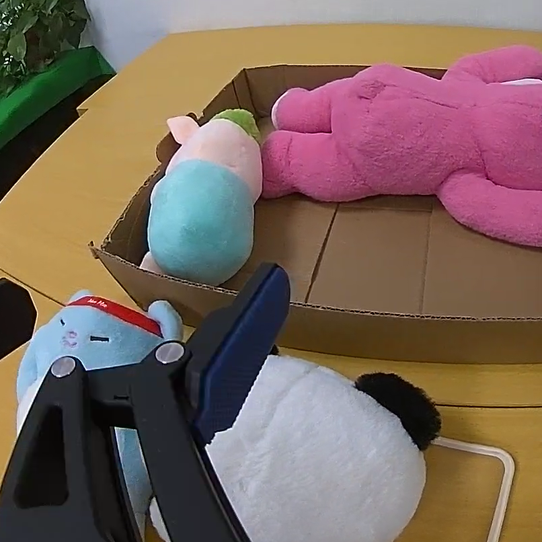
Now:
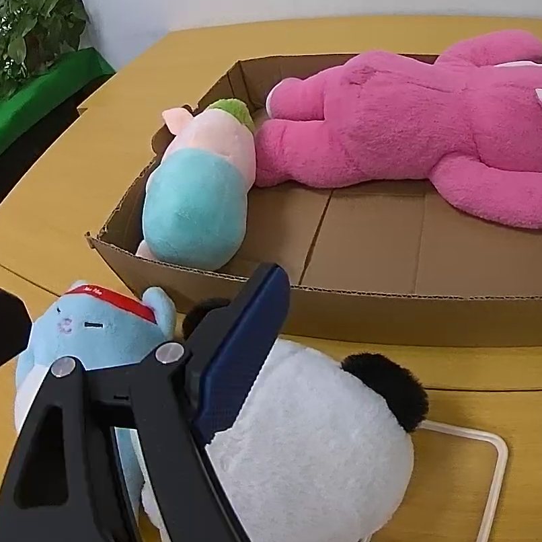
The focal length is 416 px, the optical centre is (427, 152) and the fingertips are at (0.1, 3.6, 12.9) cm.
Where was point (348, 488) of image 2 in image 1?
[364, 508]
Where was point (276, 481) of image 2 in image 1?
[294, 503]
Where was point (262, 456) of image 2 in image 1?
[280, 479]
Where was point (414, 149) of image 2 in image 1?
[422, 165]
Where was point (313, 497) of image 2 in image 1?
[330, 518]
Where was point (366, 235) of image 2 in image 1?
[372, 250]
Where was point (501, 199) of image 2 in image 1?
[507, 216]
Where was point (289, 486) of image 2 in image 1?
[307, 508]
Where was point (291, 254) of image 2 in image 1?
[297, 269]
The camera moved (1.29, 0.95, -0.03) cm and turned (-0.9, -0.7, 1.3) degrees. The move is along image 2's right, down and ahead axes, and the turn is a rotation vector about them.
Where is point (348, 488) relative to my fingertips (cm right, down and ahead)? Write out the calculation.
Same point in image 1: (364, 508)
Lens distortion: too large to triangulate
Depth ≈ 14.9 cm
Right of the camera ≈ -3.8 cm
Down from the camera ≈ 16.2 cm
From the fingertips = (right, down, depth) − fingertips = (-3.8, 16.2, 14.9) − (0.1, 3.6, 12.9) = (-3.9, 12.6, 2.0) cm
Between the fingers? no
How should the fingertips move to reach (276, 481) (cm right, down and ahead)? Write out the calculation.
Same point in image 1: (294, 503)
Lens distortion: too large to triangulate
Depth ≈ 13.4 cm
Right of the camera ≈ -6.8 cm
Down from the camera ≈ 14.8 cm
From the fingertips = (right, down, depth) − fingertips = (-6.8, 14.8, 13.4) − (0.1, 3.6, 12.9) = (-6.9, 11.2, 0.5) cm
Between the fingers? no
